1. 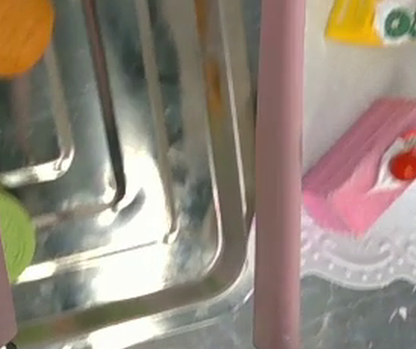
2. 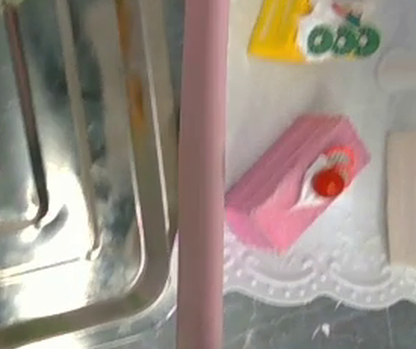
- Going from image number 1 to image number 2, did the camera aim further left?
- No.
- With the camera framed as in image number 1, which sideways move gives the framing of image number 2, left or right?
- Right.
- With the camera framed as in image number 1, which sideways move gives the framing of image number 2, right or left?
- Right.
